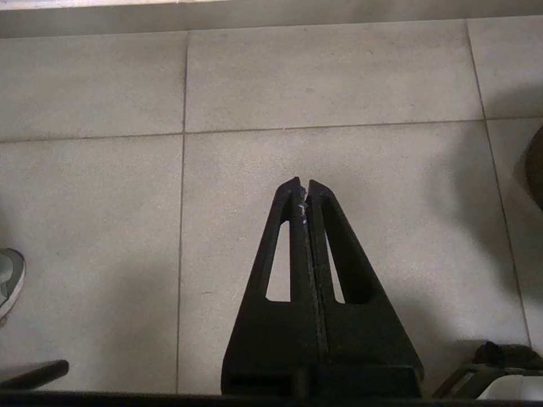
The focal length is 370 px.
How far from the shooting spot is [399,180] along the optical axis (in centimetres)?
69.4

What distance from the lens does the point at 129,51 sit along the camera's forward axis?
0.77 m

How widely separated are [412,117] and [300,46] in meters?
0.27

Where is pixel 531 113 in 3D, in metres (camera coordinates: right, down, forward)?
(0.503, -0.174, 0.715)

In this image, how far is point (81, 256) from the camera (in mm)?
681

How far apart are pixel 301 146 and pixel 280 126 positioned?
2.24 inches

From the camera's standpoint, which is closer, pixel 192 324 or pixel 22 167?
pixel 192 324

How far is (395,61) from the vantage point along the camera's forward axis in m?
0.75

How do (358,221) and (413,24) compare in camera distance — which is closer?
(358,221)

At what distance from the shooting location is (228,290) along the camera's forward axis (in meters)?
0.66

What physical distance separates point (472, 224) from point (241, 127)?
1.529 ft

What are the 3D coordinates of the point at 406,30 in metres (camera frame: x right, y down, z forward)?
(0.277, -0.356, 0.765)

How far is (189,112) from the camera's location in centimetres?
73.9

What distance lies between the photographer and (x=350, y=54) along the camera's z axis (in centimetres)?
75.8

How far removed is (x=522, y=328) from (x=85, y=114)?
0.90 m

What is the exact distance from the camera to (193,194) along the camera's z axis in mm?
700

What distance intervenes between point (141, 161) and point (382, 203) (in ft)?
1.52

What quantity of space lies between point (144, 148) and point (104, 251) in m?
0.21

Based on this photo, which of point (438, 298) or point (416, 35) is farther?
point (416, 35)

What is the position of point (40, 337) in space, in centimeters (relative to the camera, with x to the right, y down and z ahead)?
(-41.0, 23.7, 65.2)

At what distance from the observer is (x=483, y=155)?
27.52 inches
